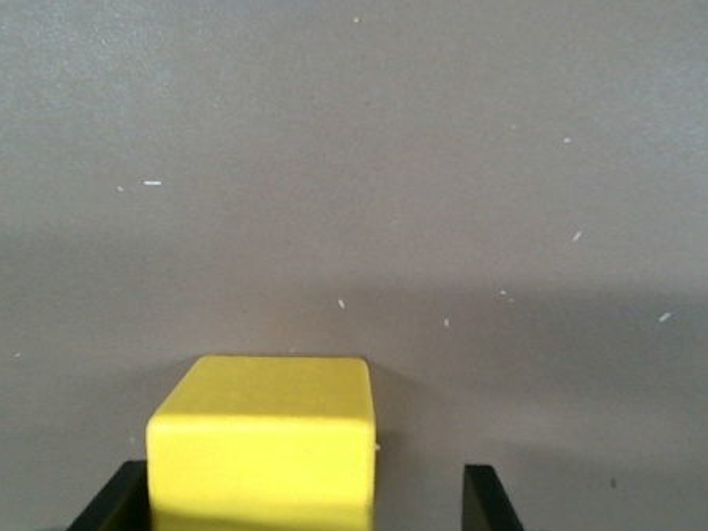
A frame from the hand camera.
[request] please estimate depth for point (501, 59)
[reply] 16.6 cm
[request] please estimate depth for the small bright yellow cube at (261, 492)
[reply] 13.2 cm
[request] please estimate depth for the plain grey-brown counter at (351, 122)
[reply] 16.9 cm
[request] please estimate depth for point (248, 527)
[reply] 13.3 cm
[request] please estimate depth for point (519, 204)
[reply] 17.1 cm
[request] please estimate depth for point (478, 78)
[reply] 16.7 cm
